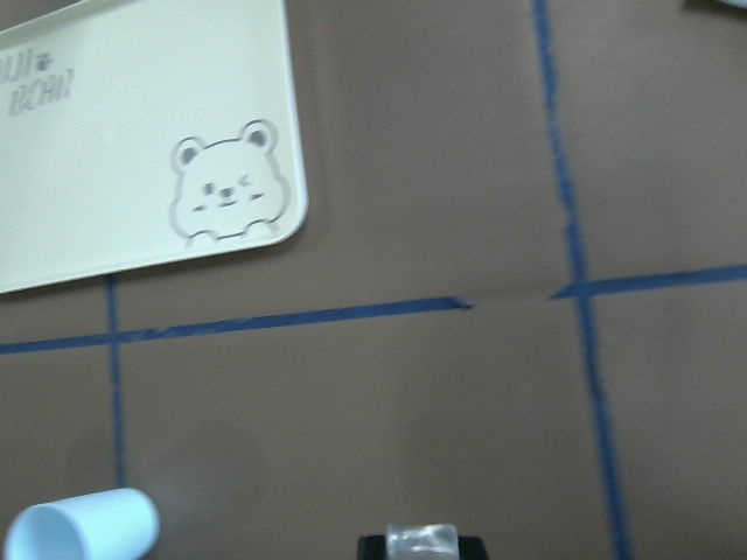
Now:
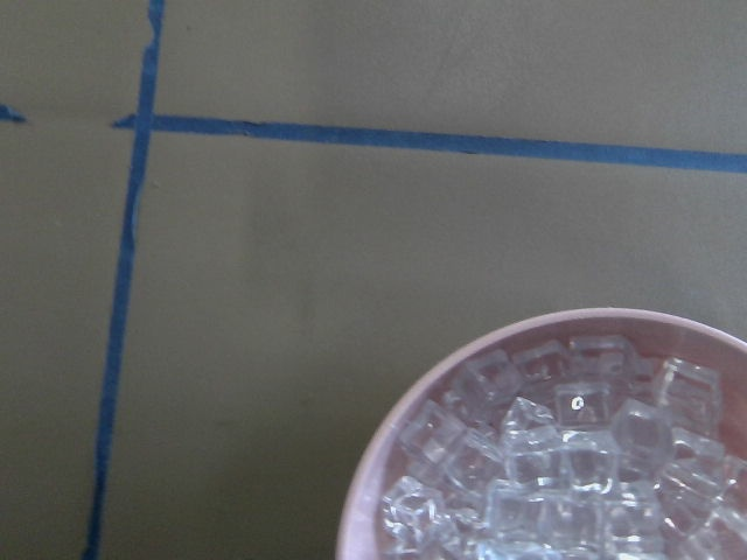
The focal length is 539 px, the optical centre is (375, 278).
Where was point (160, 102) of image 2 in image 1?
[591, 270]
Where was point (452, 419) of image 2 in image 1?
out of view
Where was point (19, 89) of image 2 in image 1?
[460, 285]
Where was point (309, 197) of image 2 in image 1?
out of view
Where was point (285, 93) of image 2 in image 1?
[712, 237]
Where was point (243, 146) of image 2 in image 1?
[684, 291]
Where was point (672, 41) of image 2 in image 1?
out of view
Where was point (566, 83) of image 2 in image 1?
out of view
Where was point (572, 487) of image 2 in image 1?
out of view
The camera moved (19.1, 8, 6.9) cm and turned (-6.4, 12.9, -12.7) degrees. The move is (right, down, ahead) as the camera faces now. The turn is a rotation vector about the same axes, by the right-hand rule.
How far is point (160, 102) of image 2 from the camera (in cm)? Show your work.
In image 1: (591, 270)
Lens distortion: small
Without the rotation = (591, 270) rotated by (6.4, -12.9, 12.7) degrees = (464, 244)
Parallax in x = 464 - 160 = 304 px
Pixels from centre = 464 - 375 = 89 px
Depth = (focal length * move right - pixels from centre * move ahead) / parallax = (539 * 19.1 - 89 * 6.9) / 304 = (10294.9 - 614.1) / 304 = 9680.8 / 304 = 31.8 cm
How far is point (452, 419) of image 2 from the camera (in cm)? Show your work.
In image 1: out of view, so can't triangulate
Estimated depth: about 25.1 cm
